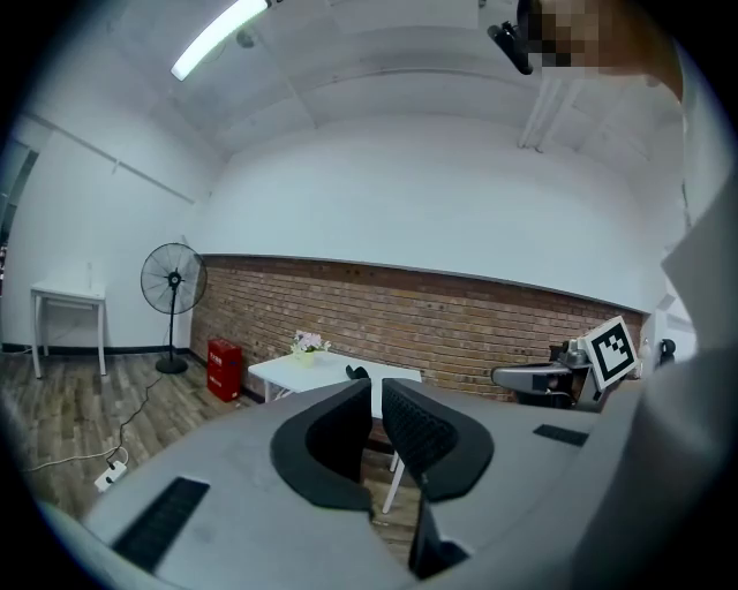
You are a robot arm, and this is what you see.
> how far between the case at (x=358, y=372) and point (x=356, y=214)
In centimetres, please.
108.6 cm.
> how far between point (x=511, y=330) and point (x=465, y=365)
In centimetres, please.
42.3 cm.
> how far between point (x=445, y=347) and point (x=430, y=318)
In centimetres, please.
22.7 cm.
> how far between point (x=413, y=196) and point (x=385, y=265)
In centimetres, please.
57.3 cm.
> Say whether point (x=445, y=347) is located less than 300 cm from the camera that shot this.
Yes.
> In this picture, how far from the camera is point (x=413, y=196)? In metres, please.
1.183 m.
